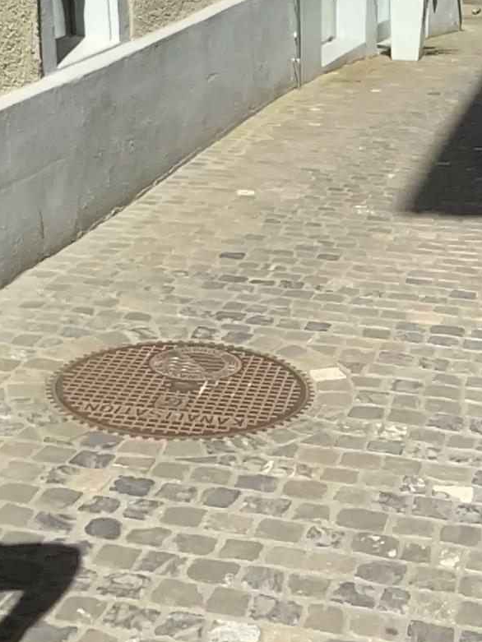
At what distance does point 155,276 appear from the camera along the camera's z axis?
450 centimetres

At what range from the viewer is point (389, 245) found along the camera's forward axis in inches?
194

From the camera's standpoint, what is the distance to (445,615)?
250 centimetres

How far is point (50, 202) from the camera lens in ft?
15.7

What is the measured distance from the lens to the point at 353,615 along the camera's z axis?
2492 millimetres

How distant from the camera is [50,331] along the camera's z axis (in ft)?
12.9

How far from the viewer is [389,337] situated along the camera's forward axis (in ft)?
13.0

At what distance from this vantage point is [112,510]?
284 cm

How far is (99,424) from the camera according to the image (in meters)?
3.26
